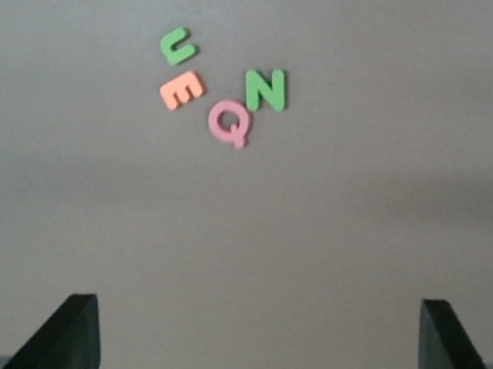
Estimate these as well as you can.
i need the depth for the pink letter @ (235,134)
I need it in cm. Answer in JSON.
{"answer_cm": 43.0}
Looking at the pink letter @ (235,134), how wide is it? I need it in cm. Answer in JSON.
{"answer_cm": 3.2}
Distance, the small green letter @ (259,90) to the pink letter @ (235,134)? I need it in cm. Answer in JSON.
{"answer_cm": 4.0}
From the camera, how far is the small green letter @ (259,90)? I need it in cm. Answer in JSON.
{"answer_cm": 42.1}
